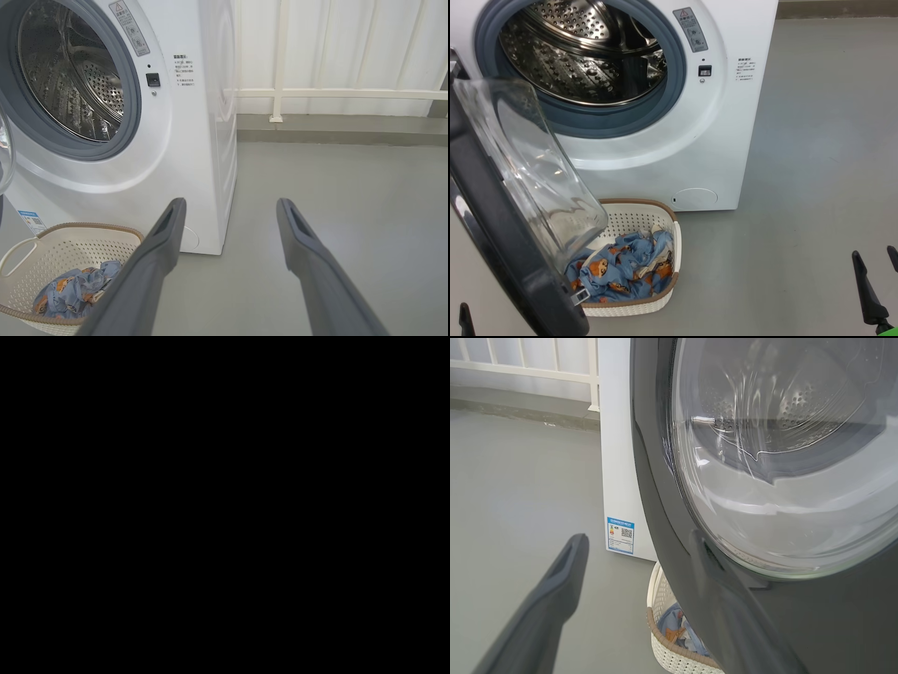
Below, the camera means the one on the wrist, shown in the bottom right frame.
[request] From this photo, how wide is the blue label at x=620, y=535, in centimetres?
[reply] The real width of the blue label at x=620, y=535 is roughly 6.2 cm.
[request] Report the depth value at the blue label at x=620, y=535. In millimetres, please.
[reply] The distance between the lens and the blue label at x=620, y=535 is 580 mm.
